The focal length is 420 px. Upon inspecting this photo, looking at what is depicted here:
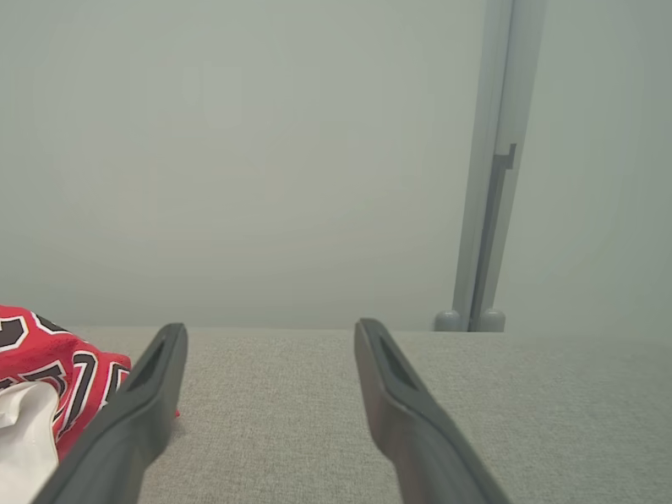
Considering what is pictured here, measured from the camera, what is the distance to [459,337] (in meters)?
0.443

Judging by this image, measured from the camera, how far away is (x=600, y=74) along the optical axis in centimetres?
59.7

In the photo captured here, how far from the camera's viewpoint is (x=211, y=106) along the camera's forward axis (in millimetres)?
594

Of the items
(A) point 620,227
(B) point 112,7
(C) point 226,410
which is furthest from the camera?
(A) point 620,227

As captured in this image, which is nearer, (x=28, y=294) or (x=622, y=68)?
(x=622, y=68)

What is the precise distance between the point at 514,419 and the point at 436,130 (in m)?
0.418

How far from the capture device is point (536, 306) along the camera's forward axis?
28.47 inches

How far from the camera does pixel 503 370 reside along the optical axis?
385mm

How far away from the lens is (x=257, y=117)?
1.977ft

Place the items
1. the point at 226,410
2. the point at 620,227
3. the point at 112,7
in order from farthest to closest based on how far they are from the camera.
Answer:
the point at 620,227, the point at 112,7, the point at 226,410

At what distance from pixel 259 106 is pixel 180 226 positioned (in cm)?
22.9

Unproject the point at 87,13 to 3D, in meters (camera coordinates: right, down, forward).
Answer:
(-0.345, -0.337, 0.537)

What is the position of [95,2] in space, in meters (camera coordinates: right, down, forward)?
(-0.331, -0.348, 0.531)

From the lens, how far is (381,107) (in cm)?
60.6

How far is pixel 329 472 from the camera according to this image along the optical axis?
0.260 m

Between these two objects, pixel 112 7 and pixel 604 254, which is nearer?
pixel 112 7

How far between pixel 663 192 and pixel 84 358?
746mm

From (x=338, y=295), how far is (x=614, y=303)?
0.424 meters

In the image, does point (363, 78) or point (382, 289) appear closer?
point (363, 78)

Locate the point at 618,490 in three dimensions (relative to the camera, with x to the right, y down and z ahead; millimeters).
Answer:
(166, 142, 270)

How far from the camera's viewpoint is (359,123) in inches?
24.11

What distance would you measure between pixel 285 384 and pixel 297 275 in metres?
0.364

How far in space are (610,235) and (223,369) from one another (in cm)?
60.1
